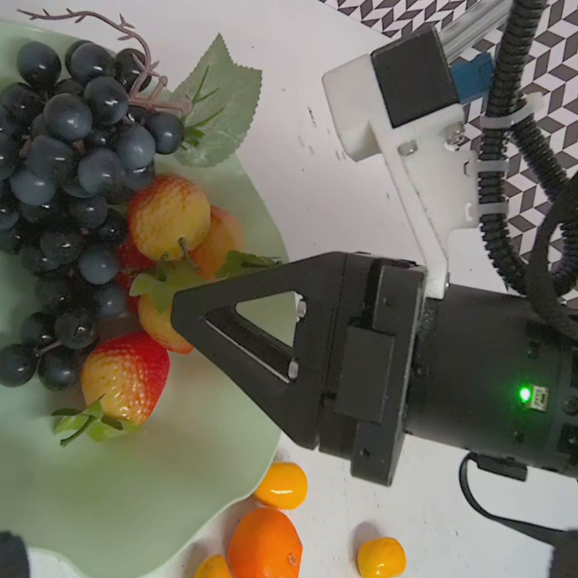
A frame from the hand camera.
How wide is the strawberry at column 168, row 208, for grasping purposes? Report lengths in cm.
3.9
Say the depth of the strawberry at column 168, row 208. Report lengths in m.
0.240
